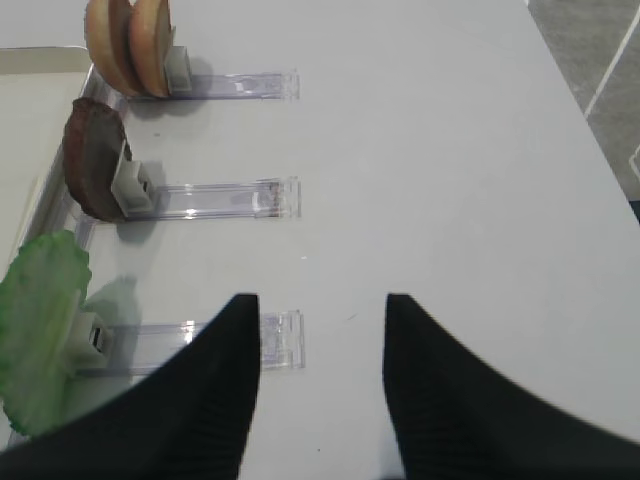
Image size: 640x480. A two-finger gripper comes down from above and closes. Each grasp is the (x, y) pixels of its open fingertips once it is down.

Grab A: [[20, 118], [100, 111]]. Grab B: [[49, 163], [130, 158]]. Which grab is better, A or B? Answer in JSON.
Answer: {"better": "B", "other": "misses"}

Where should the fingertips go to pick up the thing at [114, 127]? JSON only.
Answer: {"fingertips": [[50, 152], [135, 145]]}

